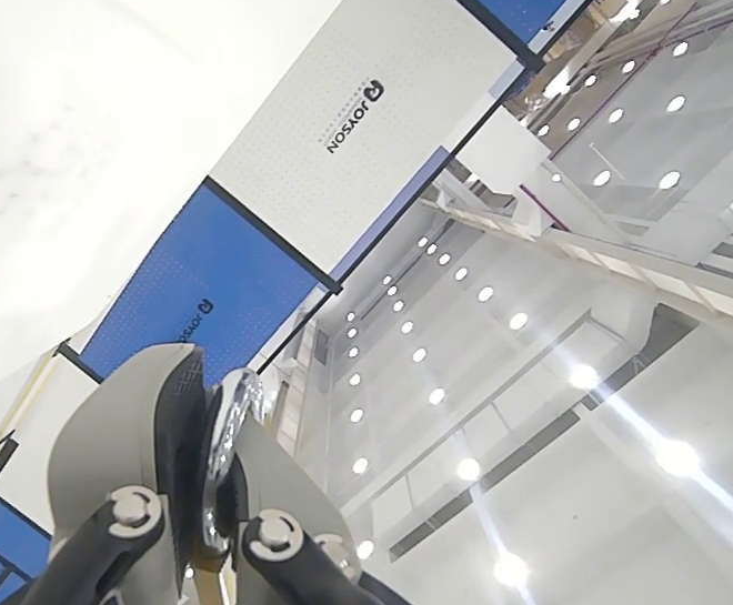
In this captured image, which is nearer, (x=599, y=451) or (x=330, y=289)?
(x=330, y=289)

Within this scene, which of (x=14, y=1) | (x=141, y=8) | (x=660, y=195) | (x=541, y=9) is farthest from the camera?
(x=660, y=195)

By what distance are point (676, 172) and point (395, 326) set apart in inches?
225.15

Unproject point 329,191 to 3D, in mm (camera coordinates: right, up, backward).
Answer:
(-220, 628, -3244)

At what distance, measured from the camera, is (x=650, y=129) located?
12.63 m

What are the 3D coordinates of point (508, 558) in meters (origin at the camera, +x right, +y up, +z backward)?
(2.226, -3.936, -8.418)

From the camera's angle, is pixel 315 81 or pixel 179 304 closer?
pixel 315 81

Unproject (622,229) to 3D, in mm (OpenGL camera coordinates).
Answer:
(4493, 1232, -11330)

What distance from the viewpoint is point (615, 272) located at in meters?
11.07

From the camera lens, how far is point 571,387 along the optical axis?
10.12 m

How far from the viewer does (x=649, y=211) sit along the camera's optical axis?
36.848 feet

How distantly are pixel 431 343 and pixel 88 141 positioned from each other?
1208.4cm

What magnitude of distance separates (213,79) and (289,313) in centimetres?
309.3

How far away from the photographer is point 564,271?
11778 mm

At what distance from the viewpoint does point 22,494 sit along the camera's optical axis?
4.20m

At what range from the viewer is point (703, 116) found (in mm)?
12030

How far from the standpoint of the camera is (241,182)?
324.7 centimetres

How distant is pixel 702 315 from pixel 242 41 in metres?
10.64

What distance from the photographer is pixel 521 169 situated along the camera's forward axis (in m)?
11.89

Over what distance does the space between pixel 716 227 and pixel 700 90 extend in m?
3.60

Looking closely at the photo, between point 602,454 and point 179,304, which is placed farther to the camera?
point 602,454

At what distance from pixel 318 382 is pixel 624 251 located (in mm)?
6426

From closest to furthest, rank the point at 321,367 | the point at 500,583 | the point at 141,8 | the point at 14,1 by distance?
the point at 14,1
the point at 141,8
the point at 500,583
the point at 321,367
